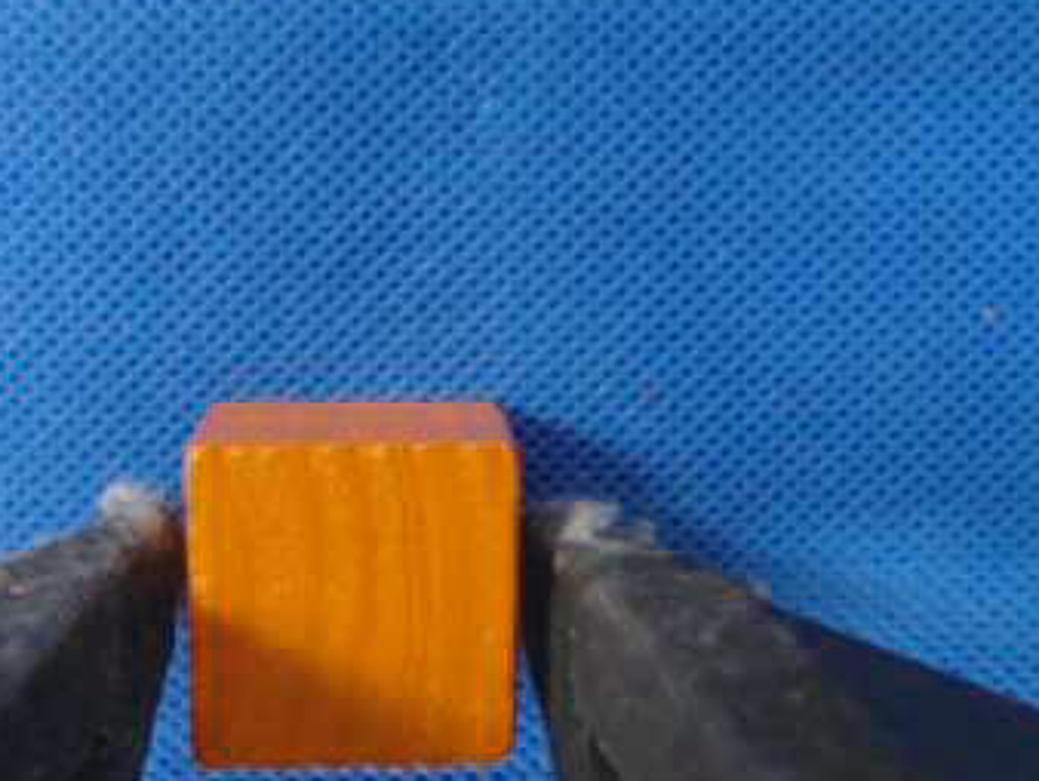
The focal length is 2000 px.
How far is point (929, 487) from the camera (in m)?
0.173
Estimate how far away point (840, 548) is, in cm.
17.4
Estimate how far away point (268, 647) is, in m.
0.164
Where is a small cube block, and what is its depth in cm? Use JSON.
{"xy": [351, 585], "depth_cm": 16.4}
